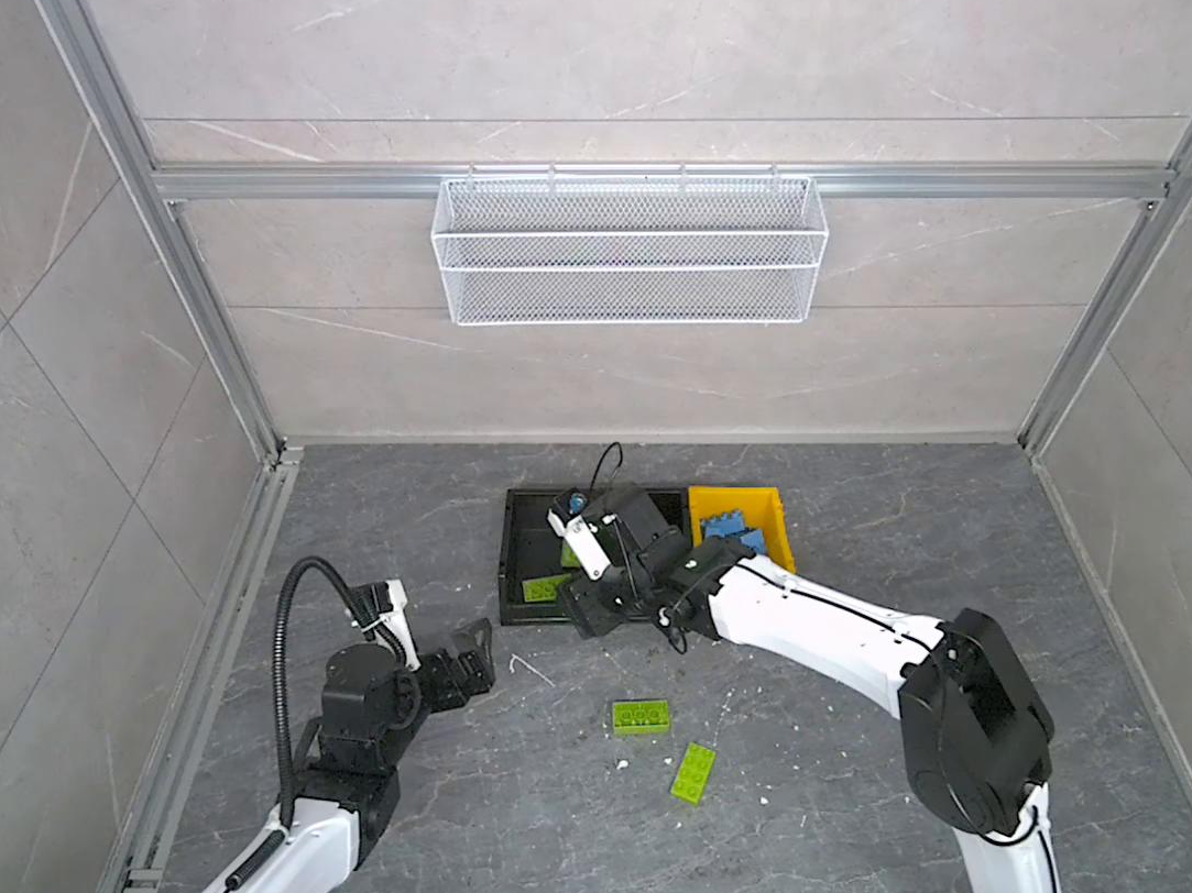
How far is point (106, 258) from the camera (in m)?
0.877
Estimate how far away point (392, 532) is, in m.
1.122
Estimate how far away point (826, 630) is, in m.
0.584
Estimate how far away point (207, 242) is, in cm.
101.3
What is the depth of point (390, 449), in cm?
122.7
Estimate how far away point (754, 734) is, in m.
0.933
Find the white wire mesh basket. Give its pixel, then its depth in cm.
(523, 268), 101.3 cm
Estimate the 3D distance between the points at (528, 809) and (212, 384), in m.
0.730
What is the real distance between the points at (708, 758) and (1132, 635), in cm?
62.4
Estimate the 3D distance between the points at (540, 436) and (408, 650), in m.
0.559
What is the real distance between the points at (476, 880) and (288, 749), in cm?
31.1
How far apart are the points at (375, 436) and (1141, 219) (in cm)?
108.8
